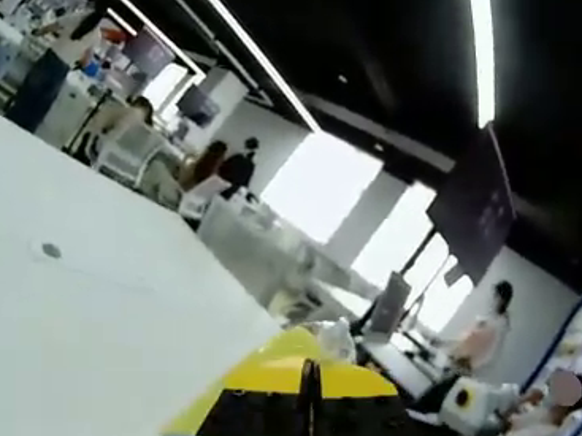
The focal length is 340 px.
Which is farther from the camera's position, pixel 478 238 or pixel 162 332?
pixel 478 238

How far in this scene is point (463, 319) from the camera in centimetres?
389.3

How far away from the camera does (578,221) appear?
2.769m

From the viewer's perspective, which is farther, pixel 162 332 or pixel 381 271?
pixel 381 271

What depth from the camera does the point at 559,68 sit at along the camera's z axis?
159.4cm

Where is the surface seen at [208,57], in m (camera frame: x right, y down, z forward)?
(-1.721, -3.220, 6.140)

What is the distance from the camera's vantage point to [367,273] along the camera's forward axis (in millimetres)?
4848

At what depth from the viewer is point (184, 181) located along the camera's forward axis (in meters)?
3.257

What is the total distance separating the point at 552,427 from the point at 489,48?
6.971 feet

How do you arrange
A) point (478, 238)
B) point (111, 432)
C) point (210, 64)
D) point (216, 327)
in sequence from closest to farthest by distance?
point (111, 432)
point (216, 327)
point (478, 238)
point (210, 64)

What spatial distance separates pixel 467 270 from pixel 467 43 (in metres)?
2.018

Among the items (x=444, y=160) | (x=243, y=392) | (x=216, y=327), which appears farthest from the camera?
(x=444, y=160)

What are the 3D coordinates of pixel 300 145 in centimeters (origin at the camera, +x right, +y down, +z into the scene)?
(16.8, -132.0, 602.1)

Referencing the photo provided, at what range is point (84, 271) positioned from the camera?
0.499m

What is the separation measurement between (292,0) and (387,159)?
306.2 cm

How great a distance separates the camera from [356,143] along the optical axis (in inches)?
217.71

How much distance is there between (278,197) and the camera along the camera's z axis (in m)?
5.847

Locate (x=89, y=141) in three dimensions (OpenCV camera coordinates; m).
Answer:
(-1.842, -0.661, 2.604)

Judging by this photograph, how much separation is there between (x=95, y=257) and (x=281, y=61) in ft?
14.870

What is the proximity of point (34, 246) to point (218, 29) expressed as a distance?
5473 mm

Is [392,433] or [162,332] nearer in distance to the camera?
[392,433]

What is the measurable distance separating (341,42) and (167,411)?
360.8 centimetres

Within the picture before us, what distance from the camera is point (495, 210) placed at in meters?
1.048
